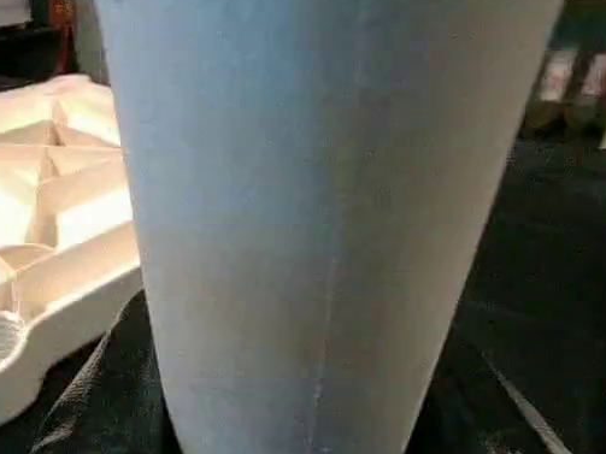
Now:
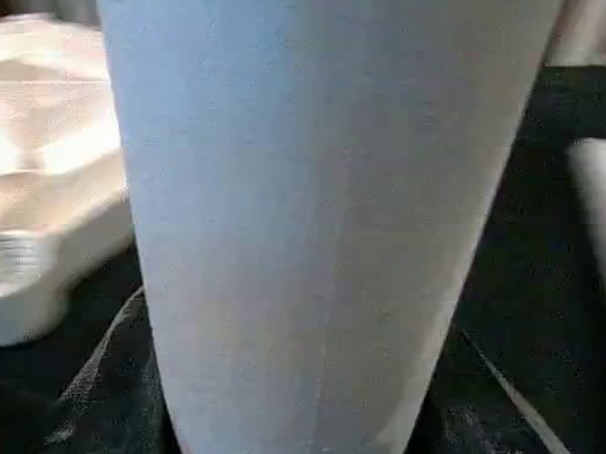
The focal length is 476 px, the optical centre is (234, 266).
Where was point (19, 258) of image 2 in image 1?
[3, 340]
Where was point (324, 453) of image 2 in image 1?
moved
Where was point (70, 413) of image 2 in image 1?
on the gripper
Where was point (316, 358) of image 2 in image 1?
moved
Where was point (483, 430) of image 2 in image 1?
on the gripper
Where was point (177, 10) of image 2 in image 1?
moved
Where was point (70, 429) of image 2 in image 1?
on the gripper
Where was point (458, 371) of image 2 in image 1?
on the gripper
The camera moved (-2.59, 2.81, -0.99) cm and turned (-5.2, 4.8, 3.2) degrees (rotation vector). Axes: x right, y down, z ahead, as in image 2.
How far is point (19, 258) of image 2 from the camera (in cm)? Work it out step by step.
Match in image 1: (3, 340)
Lens distortion: small
Without the rotation = (3, 340) rotated by (5.2, -4.8, -3.2) degrees = (-42, 313)
Disparity in x = -42 - 19 = -61 px
Pixels from centre = -42 - 234 = -276 px
Depth = (focal length * move right - pixels from centre * move ahead) / disparity = (476 * (-2.59) - (-276) * (-0.99)) / (-61) = (-1232.84 - 273.24) / (-61) = -1506.08 / (-61) = 24.7 cm
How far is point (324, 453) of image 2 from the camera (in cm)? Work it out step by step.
Match in image 1: it moved, so can't triangulate
Depth ~ 6.3 cm
